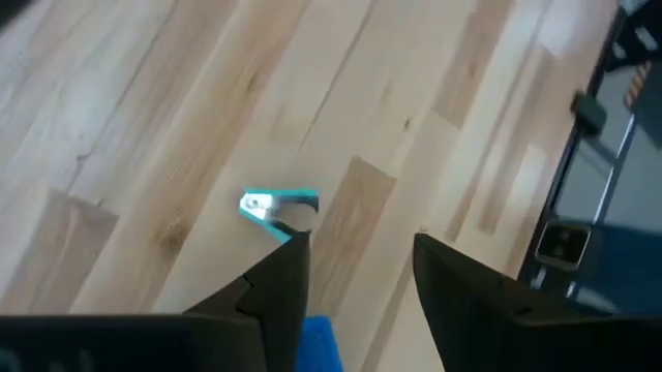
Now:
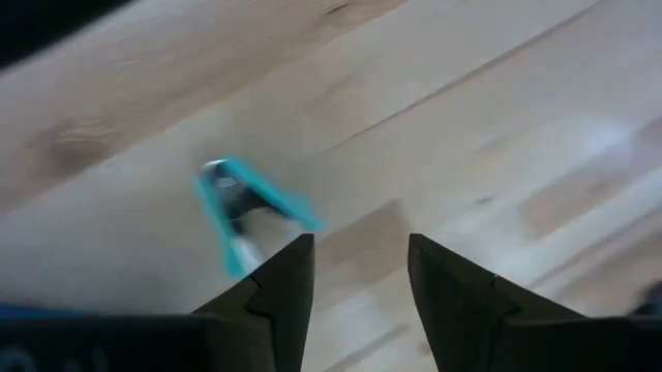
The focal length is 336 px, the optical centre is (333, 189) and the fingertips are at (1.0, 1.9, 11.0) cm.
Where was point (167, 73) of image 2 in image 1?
[192, 168]
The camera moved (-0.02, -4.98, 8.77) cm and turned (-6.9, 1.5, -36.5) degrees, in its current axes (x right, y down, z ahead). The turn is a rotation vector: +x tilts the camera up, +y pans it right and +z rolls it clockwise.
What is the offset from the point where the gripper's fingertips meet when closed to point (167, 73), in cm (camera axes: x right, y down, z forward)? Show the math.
In image 1: (192, 168)
Lens distortion: small
Corrected for the turn = (192, 168) rotated by (6.9, -1.5, 36.5) degrees = (232, 43)
Parallax in x = 232 − 167 = 65 px
Pixels from centre = 232 − 333 = -101 px
Depth = (focal length × move right − pixels from centre × move ahead) ÷ parallax = (336 × (-0.02) − (-101) × 8.77) ÷ 65 = (-6.72 − (-885.77)) ÷ 65 = 879.05 ÷ 65 = 13.5 cm
Right of the camera = (x − centre x) × depth ÷ focal length = (167 − 333) × 13.5 ÷ 336 = -6.7 cm
Down from the camera = (y − centre y) × depth ÷ focal length = (73 − 189) × 13.5 ÷ 336 = -4.7 cm
From the fingertips = (right, down, depth) − fingertips = (-6.7, -4.7, 13.5) − (1.0, 1.9, 11.0) = (-7.7, -6.6, 2.5) cm
Between the fingers? no
